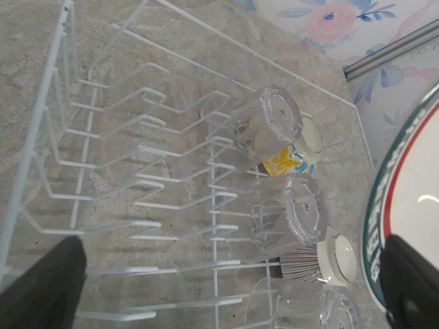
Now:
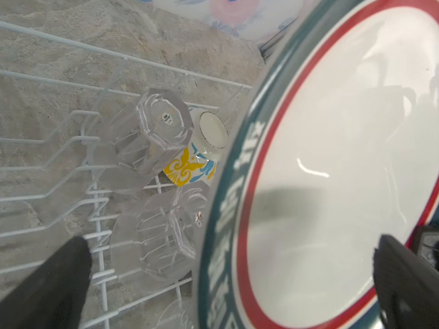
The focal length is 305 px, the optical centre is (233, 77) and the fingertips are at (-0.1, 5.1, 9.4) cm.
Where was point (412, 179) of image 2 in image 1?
out of view
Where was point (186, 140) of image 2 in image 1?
[297, 135]
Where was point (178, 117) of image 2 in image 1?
[290, 114]
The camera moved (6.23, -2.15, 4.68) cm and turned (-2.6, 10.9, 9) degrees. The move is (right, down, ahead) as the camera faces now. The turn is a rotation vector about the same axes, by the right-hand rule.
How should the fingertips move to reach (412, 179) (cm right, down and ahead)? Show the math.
Match in image 1: out of view, so can't triangulate
Depth by eye: about 15.2 cm
Right of the camera: about 9.0 cm
Down from the camera: about 4.8 cm
Offset = (right, down, depth) - fingertips = (9.0, 4.8, 15.2) - (-0.1, 5.1, 9.4) = (9.1, -0.3, 5.8) cm
Between the fingers? no
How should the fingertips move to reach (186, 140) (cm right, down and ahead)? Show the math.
Match in image 1: (297, 135)
Lens distortion: small
Without the rotation = (297, 135) rotated by (2.6, -10.9, -9) degrees = (245, 114)
Shift in x = 245 - 186 = 59 px
Pixels from centre = 245 - 233 = 12 px
Depth = (focal length * move right - pixels from centre * move ahead) / shift = (305 * 6.23 - 12 * 4.68) / 59 = (1900.15 - 56.16) / 59 = 1843.99 / 59 = 31.3 cm
Right of the camera: about -4.8 cm
Down from the camera: about 6.0 cm
Offset = (right, down, depth) - fingertips = (-4.8, 6.0, 31.3) - (-0.1, 5.1, 9.4) = (-4.7, 0.9, 21.9) cm
Between the fingers? no
